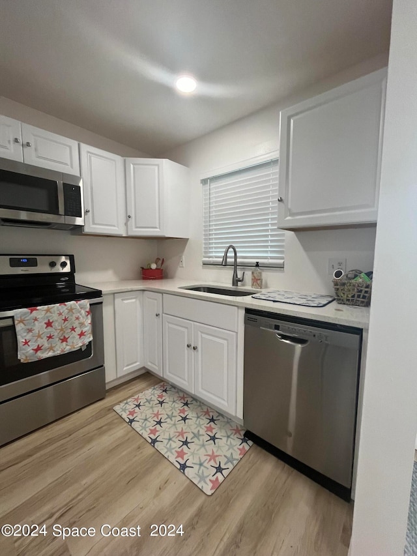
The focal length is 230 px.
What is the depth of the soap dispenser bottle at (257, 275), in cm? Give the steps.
Endpoints: (257, 261), (257, 289)
Real span ≈ 23.2 cm
Span in the image = 289 − 261 = 28 px
Depth = focal length × real span ÷ span in the image = 230 × 23.2 ÷ 28 = 190.6 cm
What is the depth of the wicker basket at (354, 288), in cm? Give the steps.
Endpoints: (332, 285), (372, 285)
Real span ≈ 21.9 cm
Span in the image = 372 − 332 = 40 px
Depth = focal length × real span ÷ span in the image = 230 × 21.9 ÷ 40 = 125.9 cm
